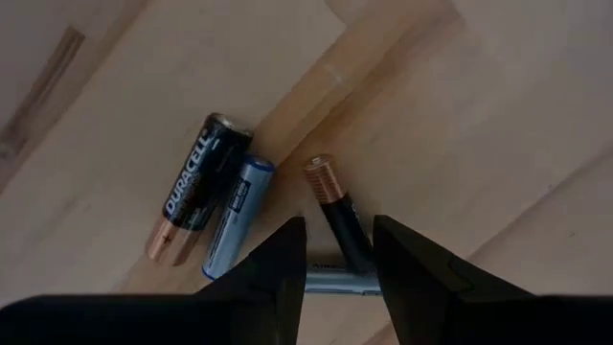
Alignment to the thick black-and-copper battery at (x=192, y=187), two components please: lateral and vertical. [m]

left: 0.042 m / up: 0.023 m

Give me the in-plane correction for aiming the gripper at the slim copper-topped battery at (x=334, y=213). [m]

left: 0.002 m / up: 0.012 m

